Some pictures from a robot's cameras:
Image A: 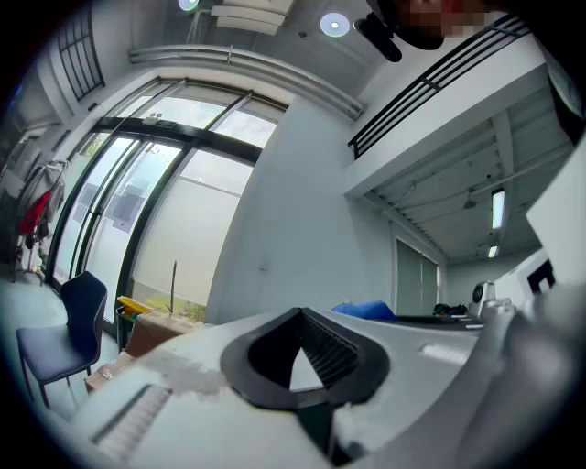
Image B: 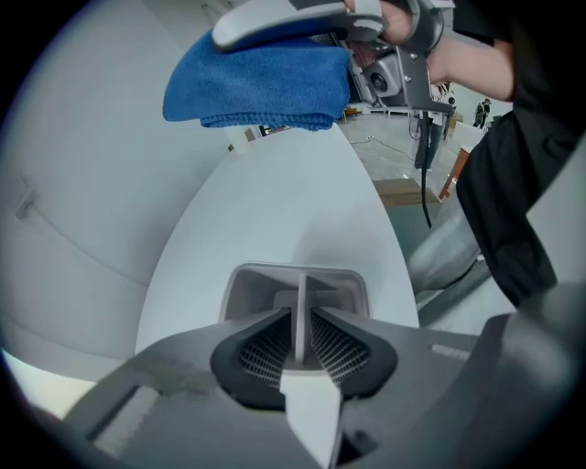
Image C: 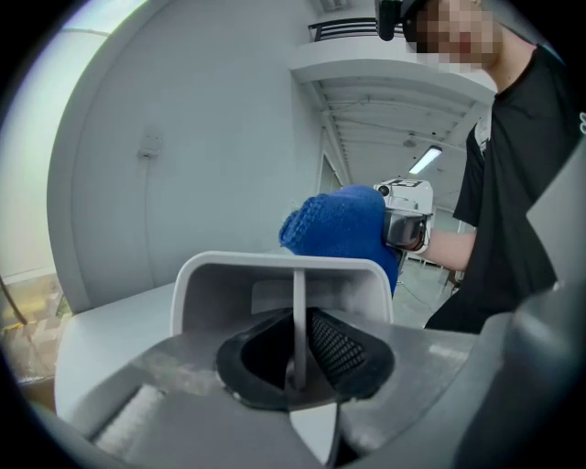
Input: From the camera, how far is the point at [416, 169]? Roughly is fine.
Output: 1.82 m
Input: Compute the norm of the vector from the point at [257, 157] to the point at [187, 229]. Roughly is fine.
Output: 0.62 m
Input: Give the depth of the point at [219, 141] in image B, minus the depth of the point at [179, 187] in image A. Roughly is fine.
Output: -0.42 m
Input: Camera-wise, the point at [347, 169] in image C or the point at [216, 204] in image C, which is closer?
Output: the point at [216, 204] in image C
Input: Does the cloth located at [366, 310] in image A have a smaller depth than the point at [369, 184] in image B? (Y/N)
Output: Y
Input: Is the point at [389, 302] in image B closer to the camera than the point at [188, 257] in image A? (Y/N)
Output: Y
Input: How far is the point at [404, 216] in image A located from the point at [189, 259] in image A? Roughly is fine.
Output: 3.07 m
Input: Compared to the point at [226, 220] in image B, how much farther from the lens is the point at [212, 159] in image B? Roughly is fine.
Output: 0.41 m
